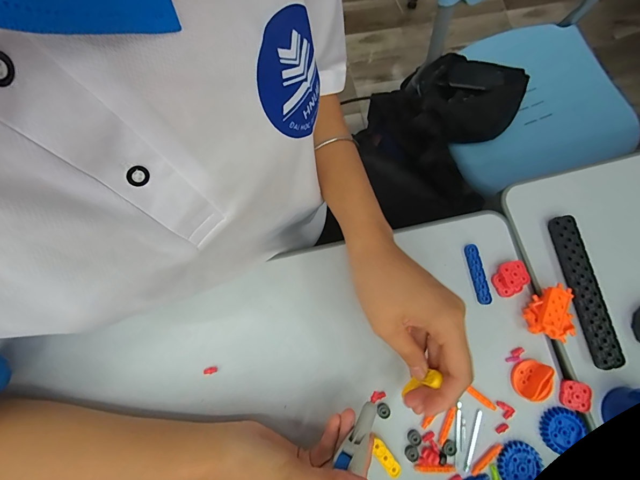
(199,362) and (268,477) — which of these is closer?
(268,477)

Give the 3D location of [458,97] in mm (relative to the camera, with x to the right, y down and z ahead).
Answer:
(287, -293, 674)

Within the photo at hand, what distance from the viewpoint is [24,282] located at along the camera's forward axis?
0.511ft

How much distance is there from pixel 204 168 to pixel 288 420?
248 mm

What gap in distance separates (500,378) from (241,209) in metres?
0.294

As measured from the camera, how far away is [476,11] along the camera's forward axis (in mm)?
1201

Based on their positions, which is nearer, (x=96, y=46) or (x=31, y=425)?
(x=96, y=46)

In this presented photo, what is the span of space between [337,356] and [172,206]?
0.213 meters

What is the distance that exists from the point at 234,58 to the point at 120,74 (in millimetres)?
53

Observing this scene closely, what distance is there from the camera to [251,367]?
1.035 ft

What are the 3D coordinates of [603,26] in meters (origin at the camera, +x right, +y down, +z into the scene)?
(1.063, -0.801, 1.225)

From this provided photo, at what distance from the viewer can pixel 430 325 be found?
0.242 meters

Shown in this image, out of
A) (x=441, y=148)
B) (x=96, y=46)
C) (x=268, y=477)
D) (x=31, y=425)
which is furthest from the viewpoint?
(x=441, y=148)

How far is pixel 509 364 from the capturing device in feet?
1.055

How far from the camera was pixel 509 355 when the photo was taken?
323 millimetres

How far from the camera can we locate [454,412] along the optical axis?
0.312 metres

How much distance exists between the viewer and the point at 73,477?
0.823 ft

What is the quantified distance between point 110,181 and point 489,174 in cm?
72.3

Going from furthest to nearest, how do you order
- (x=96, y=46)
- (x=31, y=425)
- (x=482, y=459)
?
(x=482, y=459) > (x=31, y=425) > (x=96, y=46)

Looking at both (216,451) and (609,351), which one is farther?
(609,351)

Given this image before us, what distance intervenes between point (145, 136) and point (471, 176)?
0.689 metres

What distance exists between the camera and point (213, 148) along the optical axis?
181 millimetres

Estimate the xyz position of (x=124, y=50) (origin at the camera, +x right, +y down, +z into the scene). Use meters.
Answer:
(-0.080, -0.077, 0.133)
